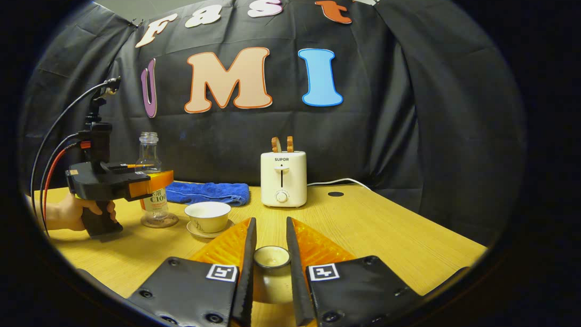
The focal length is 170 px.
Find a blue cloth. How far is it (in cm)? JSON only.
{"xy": [183, 193], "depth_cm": 48.5}
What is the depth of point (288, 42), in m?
0.65
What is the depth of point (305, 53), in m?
0.64
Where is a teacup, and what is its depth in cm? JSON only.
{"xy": [210, 217], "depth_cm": 25.3}
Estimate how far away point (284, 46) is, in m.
0.65
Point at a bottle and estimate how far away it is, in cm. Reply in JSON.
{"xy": [157, 218], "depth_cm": 27.4}
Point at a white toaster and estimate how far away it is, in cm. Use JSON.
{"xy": [283, 165], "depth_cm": 43.7}
